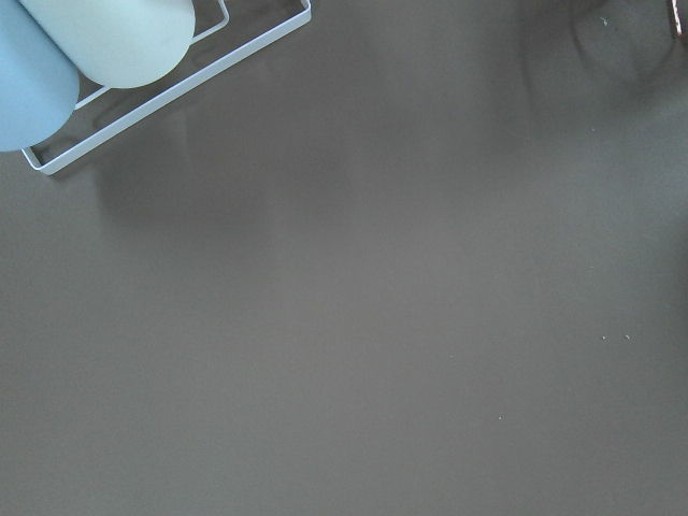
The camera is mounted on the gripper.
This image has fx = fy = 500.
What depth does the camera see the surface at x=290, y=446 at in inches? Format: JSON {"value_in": 13.8}
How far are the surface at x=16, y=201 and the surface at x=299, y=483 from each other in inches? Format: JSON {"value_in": 11.1}
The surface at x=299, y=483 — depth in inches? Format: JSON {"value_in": 13.7}
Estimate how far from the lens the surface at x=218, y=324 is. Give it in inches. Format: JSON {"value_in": 14.0}
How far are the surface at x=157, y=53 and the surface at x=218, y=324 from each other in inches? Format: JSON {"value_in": 7.1}
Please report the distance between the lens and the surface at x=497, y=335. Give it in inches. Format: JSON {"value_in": 14.3}
